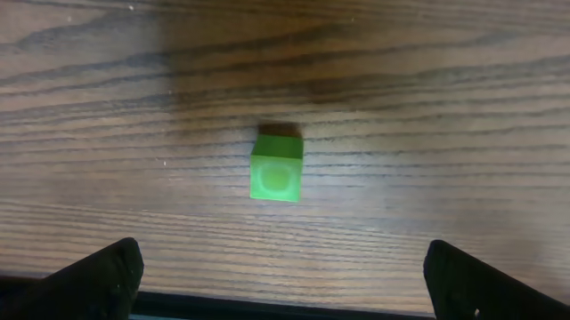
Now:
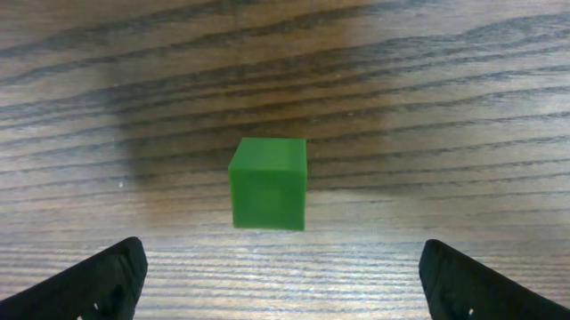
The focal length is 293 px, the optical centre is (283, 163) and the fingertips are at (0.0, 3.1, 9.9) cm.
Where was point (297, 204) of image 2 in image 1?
[294, 184]
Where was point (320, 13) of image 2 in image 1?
[318, 54]
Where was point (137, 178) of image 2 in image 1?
[178, 159]
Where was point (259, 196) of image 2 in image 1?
[269, 177]
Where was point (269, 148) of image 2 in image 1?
[277, 144]
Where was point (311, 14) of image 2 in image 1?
[312, 54]
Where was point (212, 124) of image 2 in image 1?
[237, 123]
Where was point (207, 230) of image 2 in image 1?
[225, 201]
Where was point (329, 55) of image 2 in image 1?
[323, 82]
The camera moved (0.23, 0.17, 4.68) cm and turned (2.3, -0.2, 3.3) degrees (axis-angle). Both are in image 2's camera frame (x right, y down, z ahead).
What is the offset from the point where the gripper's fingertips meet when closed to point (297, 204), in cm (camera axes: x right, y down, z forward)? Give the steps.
Match in image 1: (294, 184)
Lens distortion: small
Without the rotation = (294, 184) rotated by (-2.3, 0.2, -3.3) degrees = (297, 195)
Shift in y = 195 − 204 = -9 px, too small to triangulate
Estimated depth ≈ 10.0 cm
Right of the camera = (x − centre x) × depth ÷ focal length = (297 − 283) × 10.0 ÷ 293 = 0.5 cm
Down from the camera = (y − centre y) × depth ÷ focal length = (204 − 163) × 10.0 ÷ 293 = 1.4 cm
Offset = (right, down, depth) − fingertips = (0.5, 1.4, 10.0) − (0.0, 3.1, 9.9) = (0.5, -1.7, 0.1) cm
Is that point where the fingertips would close? maybe
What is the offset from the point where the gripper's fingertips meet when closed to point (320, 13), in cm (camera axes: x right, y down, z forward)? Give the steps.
Match in image 1: (318, 54)
Lens distortion: small
Without the rotation = (318, 54) rotated by (-2.3, 0.2, -3.3) degrees = (313, 65)
Shift in y = 65 − 13 = 52 px
Pixels from centre = 65 − 163 = -98 px
Depth = (focal length × move down − pixels from centre × move ahead) ÷ shift = (293 × 0.17 − (-98) × 4.68) ÷ 52 = (49.81 − (-458.64)) ÷ 52 = 508.45 ÷ 52 = 9.8 cm
Right of the camera = (x − centre x) × depth ÷ focal length = (320 − 283) × 9.8 ÷ 293 = 1.2 cm
Down from the camera = (y − centre y) × depth ÷ focal length = (13 − 163) × 9.8 ÷ 293 = -5.0 cm
Offset = (right, down, depth) − fingertips = (1.2, -5.0, 9.8) − (0.0, 3.1, 9.9) = (1.2, -8.1, -0.1) cm
Is that point where the fingertips would close? no
